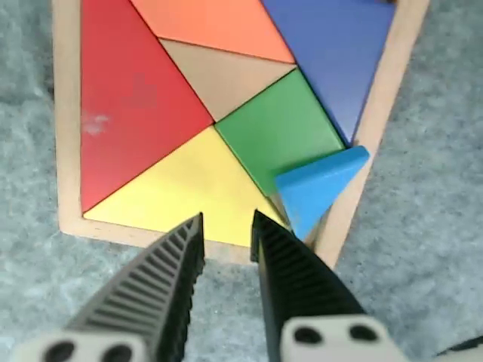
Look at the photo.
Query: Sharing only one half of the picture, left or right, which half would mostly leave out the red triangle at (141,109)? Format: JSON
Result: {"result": "right"}
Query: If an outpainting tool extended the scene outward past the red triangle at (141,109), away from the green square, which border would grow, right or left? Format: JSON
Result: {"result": "left"}
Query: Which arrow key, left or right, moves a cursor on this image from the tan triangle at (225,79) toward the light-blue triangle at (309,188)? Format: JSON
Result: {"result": "right"}
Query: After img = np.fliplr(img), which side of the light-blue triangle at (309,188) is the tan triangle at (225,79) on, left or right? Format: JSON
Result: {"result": "right"}
